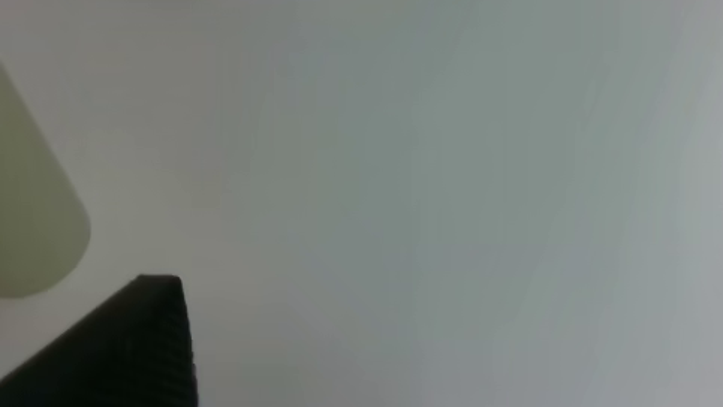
Need to move the gripper toward the pale green cup near (x=30, y=199) — which way sideways should it go?
=> Left.
Is the gripper's fingertip position past the pale green cup near (x=30, y=199) after moving 10 cm forward? Reply YES or NO.
=> NO.
